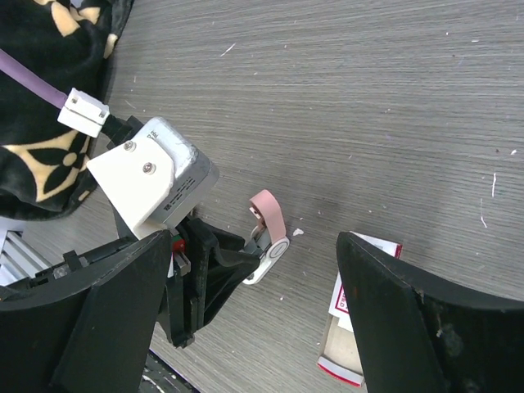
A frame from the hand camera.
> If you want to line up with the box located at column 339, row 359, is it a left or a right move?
right
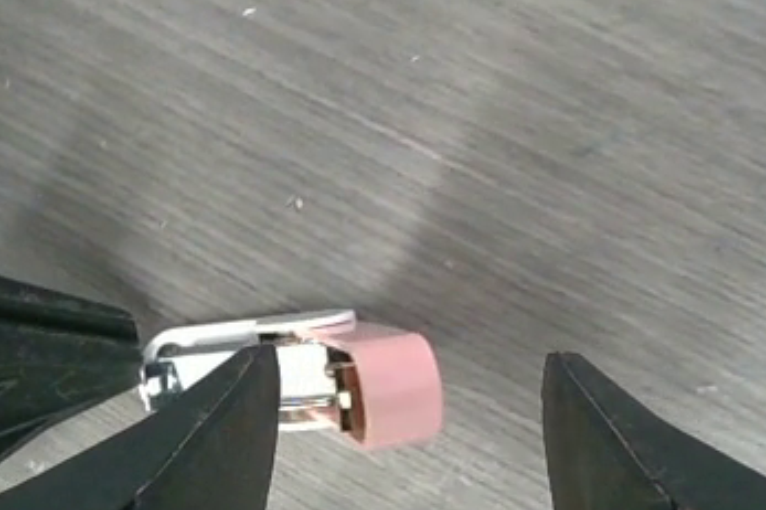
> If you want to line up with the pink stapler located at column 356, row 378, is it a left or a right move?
left
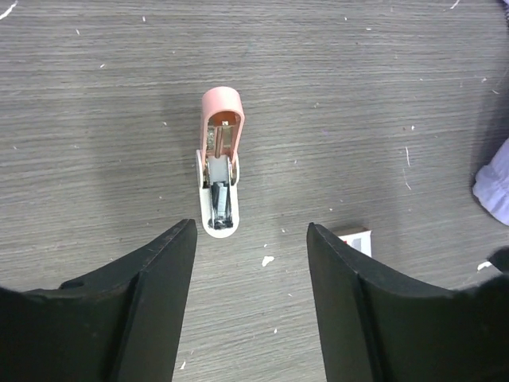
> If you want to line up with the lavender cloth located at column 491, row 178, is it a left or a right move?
right
